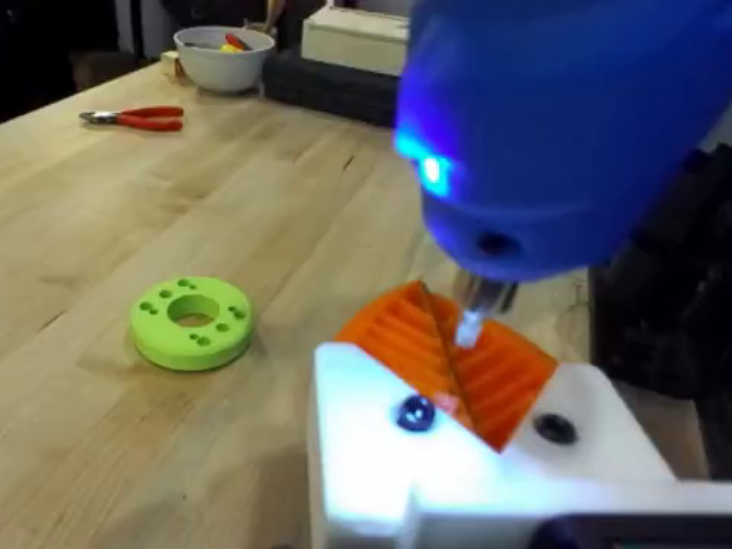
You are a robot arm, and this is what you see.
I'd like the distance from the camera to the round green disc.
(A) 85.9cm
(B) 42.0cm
(B) 42.0cm
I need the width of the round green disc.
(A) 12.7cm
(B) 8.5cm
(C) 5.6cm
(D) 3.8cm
(B) 8.5cm
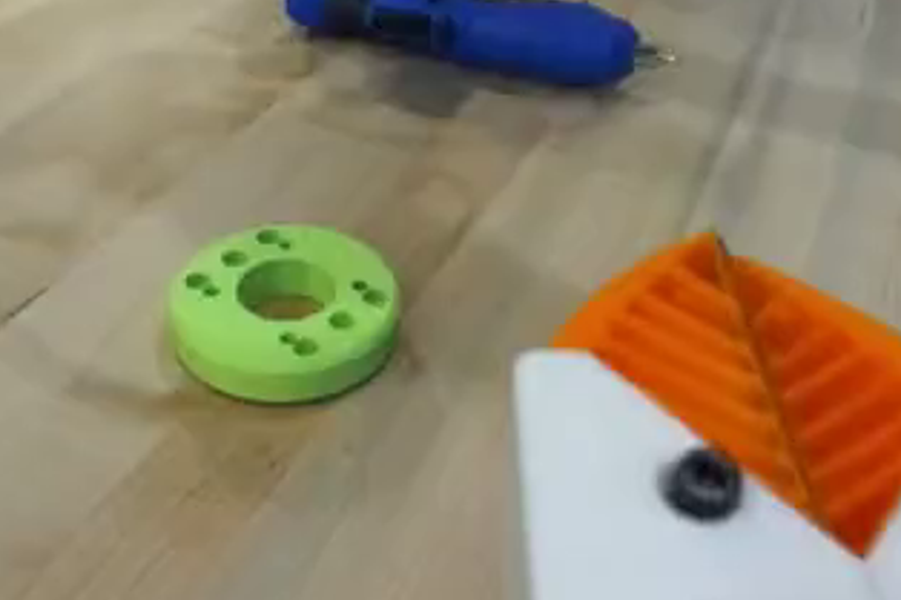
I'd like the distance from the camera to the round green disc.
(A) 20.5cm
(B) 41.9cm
(B) 41.9cm
